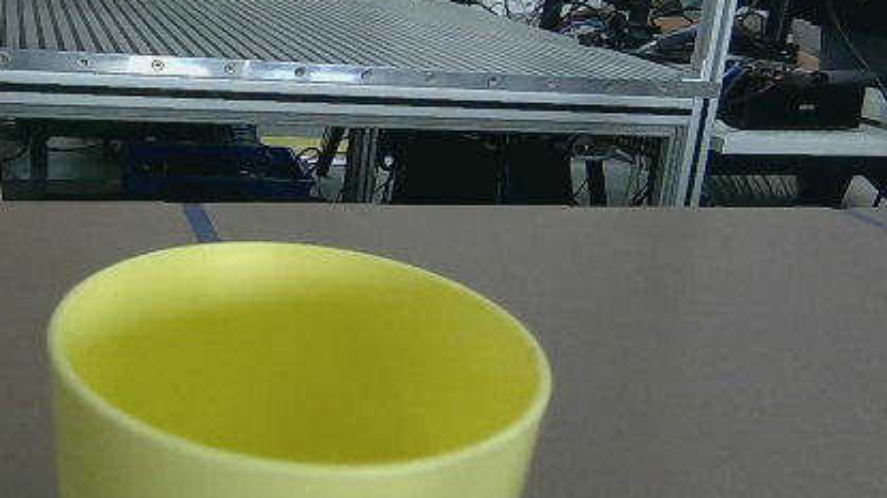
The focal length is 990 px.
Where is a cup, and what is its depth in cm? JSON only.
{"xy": [298, 424], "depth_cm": 19.4}
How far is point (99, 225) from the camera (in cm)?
44.6
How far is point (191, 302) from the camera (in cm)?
18.5
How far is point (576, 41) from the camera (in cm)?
156.3
